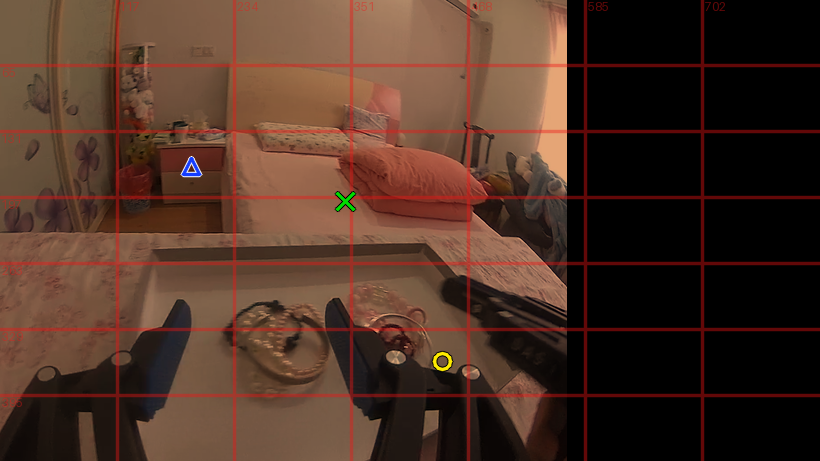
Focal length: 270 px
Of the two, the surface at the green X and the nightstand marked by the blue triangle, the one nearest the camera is the surface at the green X.
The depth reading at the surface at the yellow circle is 0.7 ft.
